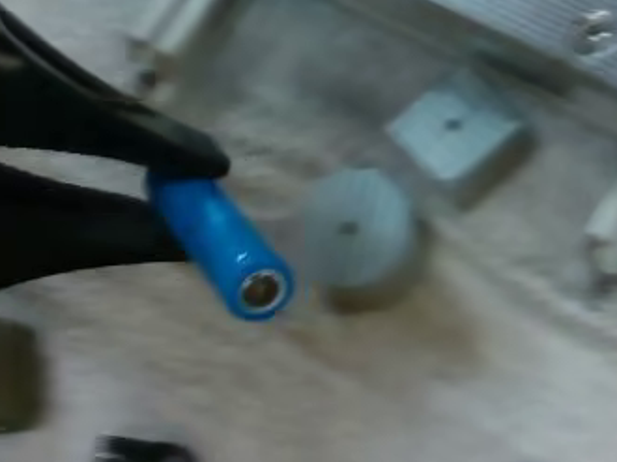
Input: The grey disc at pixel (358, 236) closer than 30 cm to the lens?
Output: no
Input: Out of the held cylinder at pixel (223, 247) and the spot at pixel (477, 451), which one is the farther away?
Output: Measured from the camera, the farther of the held cylinder at pixel (223, 247) and the spot at pixel (477, 451) is the spot at pixel (477, 451).
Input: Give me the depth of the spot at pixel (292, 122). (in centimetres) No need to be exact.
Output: From where the picture was taken, the spot at pixel (292, 122) is about 49 cm away.
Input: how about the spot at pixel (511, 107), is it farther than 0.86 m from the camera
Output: no
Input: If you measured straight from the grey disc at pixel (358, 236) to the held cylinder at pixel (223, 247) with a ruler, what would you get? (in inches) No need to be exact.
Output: The straight-line distance between the grey disc at pixel (358, 236) and the held cylinder at pixel (223, 247) is 6 in.
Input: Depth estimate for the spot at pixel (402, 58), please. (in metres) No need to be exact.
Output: The distance from the camera to the spot at pixel (402, 58) is 0.48 m.
